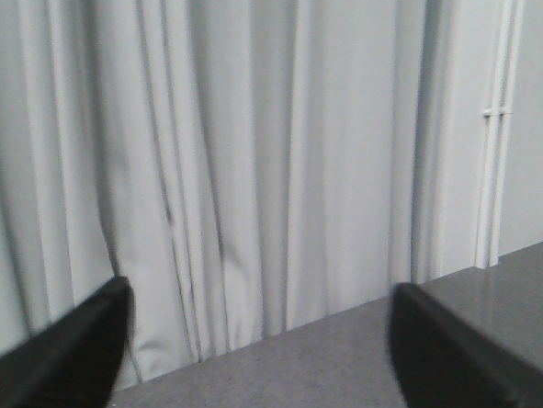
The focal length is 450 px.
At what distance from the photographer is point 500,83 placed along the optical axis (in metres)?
0.932

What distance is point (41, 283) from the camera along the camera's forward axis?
0.603 metres

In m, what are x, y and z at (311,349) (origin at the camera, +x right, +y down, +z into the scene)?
(0.066, 0.238, 0.759)

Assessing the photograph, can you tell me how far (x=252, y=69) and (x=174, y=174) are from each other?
0.195 meters

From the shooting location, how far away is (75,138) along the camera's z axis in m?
0.561

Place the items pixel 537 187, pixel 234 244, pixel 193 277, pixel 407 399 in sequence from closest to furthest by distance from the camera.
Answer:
pixel 407 399 → pixel 193 277 → pixel 234 244 → pixel 537 187

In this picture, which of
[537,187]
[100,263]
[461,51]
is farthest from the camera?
[537,187]

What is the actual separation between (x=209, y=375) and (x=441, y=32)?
736mm

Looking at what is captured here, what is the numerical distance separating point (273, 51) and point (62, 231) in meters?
0.409

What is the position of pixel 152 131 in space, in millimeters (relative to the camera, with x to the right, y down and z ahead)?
(-162, -99, 613)

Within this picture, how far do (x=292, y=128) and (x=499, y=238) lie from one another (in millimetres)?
656

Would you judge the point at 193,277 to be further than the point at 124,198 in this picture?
Yes

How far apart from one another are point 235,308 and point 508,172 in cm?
70.5

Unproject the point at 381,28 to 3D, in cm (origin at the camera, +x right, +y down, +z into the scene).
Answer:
(18.7, -29.9, 76.3)

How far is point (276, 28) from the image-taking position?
704 millimetres

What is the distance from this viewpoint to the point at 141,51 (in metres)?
0.574

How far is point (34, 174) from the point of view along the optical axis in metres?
0.564

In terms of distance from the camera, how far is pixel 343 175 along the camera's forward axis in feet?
2.742

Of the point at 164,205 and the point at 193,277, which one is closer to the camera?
the point at 164,205

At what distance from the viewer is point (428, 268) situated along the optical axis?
39.94 inches

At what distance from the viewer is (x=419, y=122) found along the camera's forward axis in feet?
2.959

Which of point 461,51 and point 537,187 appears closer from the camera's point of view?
point 461,51

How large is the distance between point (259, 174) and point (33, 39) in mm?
369
